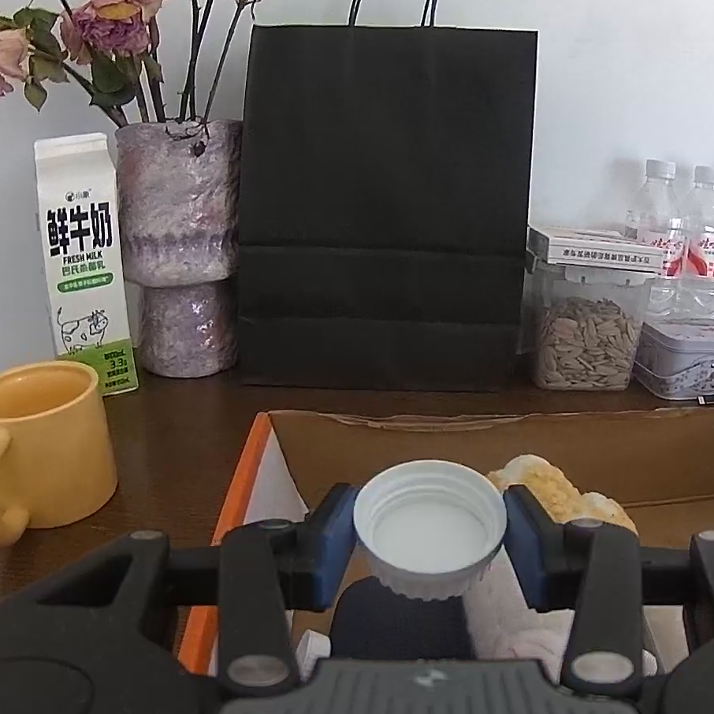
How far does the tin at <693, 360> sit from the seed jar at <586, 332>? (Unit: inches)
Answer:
Just about 4.4 inches.
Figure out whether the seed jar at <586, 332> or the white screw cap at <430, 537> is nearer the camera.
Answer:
The white screw cap is closer to the camera.
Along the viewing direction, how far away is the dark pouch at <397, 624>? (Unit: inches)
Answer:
About 8.7 inches from the camera.
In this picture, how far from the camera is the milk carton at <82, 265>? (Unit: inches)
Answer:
Roughly 17.1 inches.
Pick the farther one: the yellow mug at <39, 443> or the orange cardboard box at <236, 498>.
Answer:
The yellow mug is deeper.
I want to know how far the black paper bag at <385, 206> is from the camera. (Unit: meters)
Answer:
About 0.494 meters.
